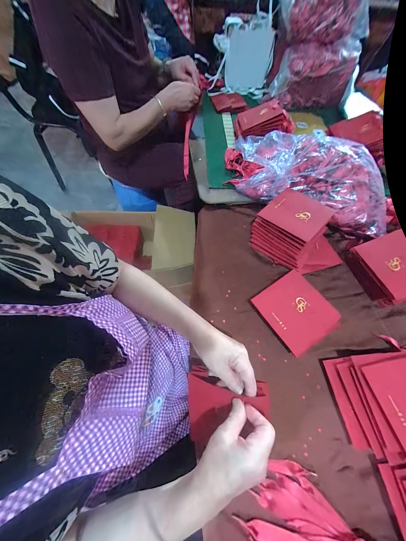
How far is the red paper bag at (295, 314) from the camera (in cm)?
40.8
